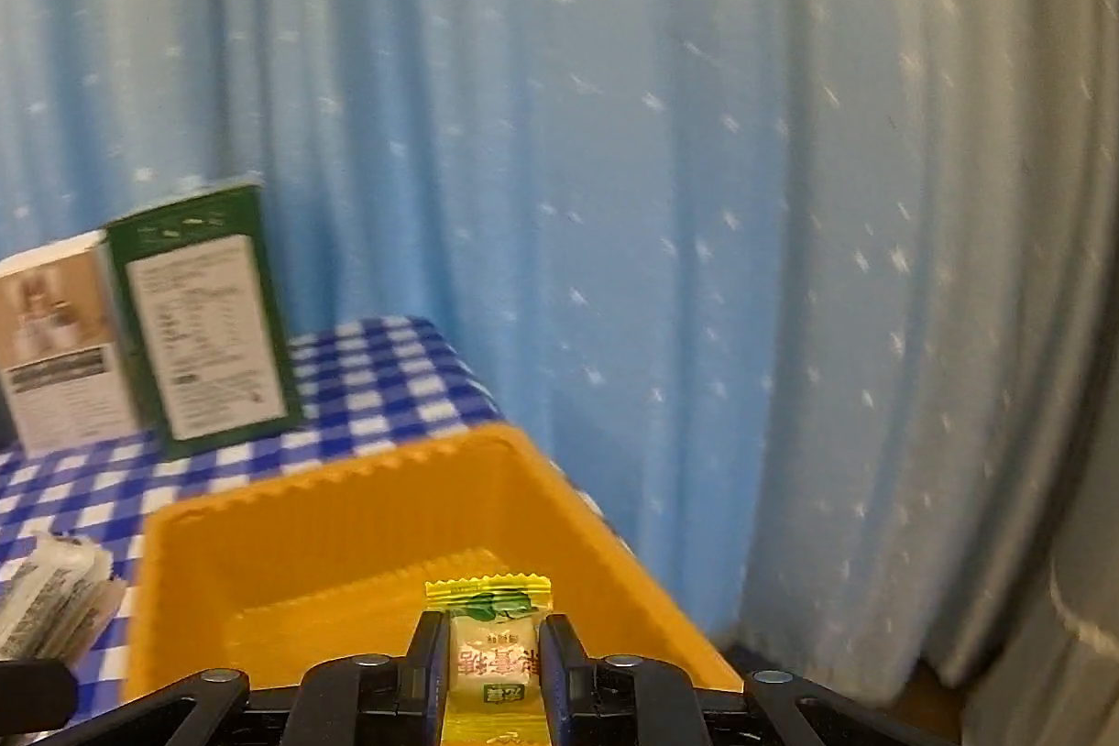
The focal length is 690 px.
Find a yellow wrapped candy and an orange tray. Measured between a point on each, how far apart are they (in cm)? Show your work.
Yellow wrapped candy: pixel (491, 658), depth ≈ 13.5 cm
Orange tray: pixel (349, 530), depth ≈ 36.8 cm
Offset in the image plane ≈ 7.8 cm
Depth offset = 36.8 − 13.5 = 23.3 cm
Distance = √(offset in the image plane² + depth offset²) = √(7.8² + 23.3²) = 24.6 cm
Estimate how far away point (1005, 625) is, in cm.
96.7
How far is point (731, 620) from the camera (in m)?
1.169
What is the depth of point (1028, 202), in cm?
65.1
